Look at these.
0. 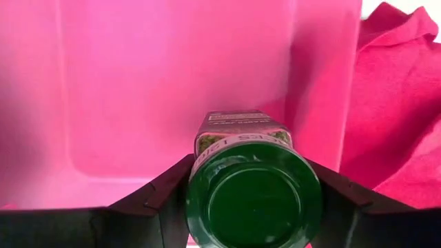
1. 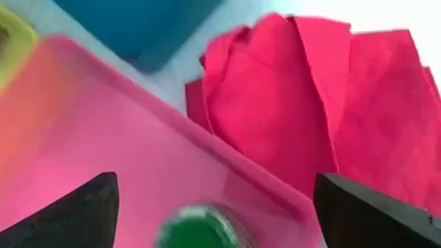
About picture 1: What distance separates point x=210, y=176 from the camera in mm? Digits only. 298
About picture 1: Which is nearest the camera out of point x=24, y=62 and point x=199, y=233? point x=199, y=233
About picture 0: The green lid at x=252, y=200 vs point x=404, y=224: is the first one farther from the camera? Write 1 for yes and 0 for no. 1
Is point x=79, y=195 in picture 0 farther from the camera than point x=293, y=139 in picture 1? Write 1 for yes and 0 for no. 0
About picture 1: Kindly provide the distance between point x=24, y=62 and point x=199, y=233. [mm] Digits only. 205
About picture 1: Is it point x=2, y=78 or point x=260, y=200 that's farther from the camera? point x=2, y=78
